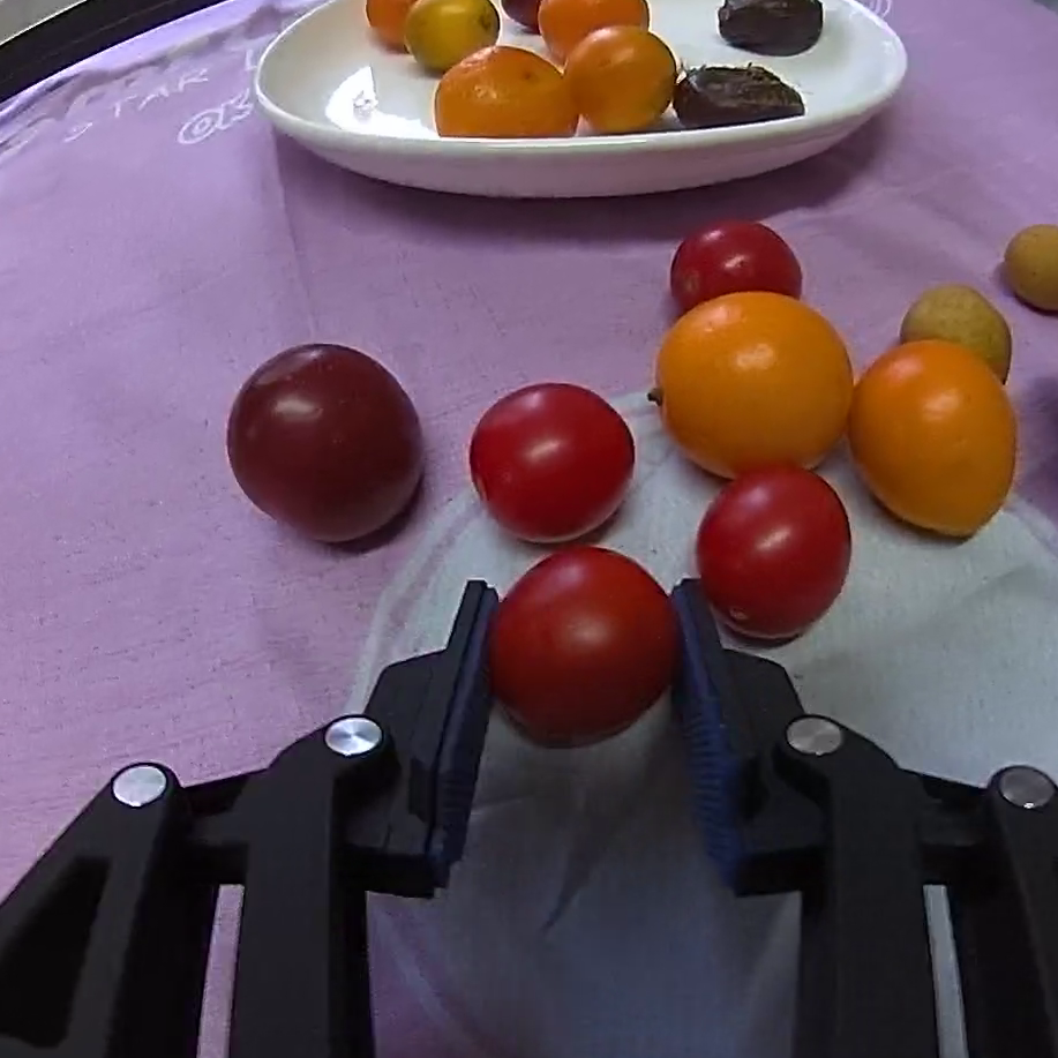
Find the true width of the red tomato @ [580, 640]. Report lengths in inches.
Around 1.2 inches across.
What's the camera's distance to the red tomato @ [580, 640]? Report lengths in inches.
The red tomato @ [580, 640] sits about 4.0 inches away.
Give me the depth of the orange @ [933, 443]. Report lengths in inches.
Approximately 4.7 inches.
